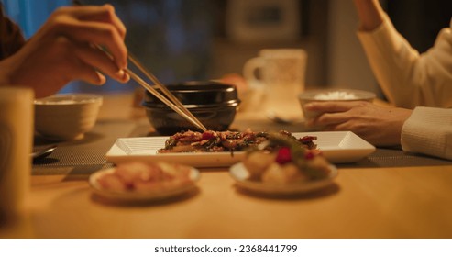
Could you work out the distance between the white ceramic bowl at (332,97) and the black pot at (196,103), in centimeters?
Approx. 24.3 cm
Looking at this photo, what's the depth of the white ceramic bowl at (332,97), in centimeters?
Approx. 116.3 cm
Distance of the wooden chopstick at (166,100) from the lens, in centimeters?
Approx. 94.2 cm
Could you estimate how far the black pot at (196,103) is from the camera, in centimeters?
Approx. 103.5 cm
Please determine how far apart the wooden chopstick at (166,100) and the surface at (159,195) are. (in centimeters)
Approx. 22.6 cm
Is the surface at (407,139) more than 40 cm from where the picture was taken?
Yes
